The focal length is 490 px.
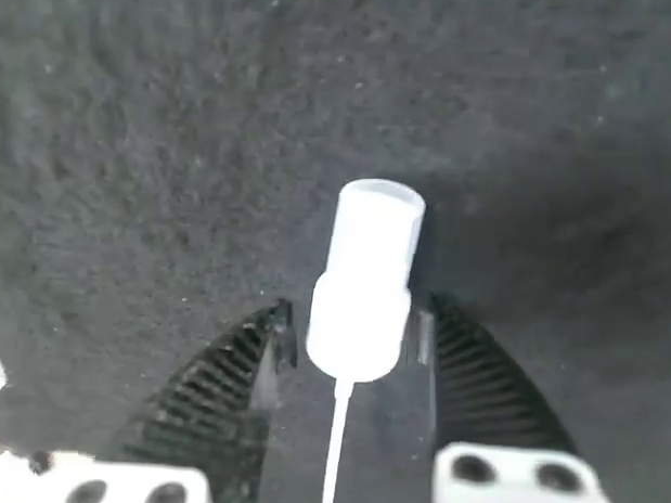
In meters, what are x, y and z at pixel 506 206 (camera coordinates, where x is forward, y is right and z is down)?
(0.109, 0.038, -0.010)

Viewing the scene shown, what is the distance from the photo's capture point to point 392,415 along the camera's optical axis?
0.500ft

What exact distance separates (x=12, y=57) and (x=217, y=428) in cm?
9.5

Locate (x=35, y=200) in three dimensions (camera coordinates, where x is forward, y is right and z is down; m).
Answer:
(0.133, -0.080, -0.014)

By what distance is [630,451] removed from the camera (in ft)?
0.462

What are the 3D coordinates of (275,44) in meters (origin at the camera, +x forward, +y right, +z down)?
(0.102, -0.012, -0.043)

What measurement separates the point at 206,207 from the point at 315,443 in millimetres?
94

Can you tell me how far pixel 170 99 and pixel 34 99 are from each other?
0.114ft

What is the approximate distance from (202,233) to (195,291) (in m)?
0.021

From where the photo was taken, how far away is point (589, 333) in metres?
0.122

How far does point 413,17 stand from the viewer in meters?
0.094

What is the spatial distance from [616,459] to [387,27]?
137mm

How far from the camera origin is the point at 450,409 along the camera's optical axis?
0.093 metres

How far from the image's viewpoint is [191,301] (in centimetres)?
14.4

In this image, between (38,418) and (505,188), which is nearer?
(505,188)

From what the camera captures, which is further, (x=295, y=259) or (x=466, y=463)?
(x=295, y=259)

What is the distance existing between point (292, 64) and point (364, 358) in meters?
0.072

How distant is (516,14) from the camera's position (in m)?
0.090

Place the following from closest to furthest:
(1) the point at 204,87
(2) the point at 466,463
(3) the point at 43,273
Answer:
(2) the point at 466,463, (1) the point at 204,87, (3) the point at 43,273

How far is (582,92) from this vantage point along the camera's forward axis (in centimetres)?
9.4

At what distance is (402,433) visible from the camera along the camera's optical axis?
155mm

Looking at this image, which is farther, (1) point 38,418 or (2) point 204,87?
(1) point 38,418

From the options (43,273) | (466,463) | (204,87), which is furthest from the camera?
(43,273)
